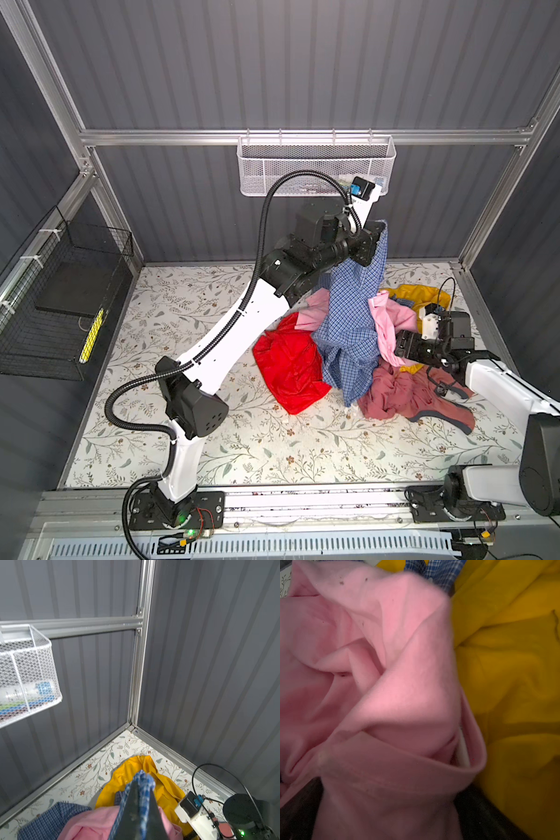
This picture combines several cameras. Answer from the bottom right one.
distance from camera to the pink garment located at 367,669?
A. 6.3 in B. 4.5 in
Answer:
B
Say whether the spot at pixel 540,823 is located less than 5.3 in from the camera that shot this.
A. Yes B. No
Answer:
A
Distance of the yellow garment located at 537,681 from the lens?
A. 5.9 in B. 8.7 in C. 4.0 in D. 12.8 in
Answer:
C
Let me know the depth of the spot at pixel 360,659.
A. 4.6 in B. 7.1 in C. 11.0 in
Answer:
A
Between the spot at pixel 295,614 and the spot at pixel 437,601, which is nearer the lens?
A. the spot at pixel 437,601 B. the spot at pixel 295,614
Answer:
A
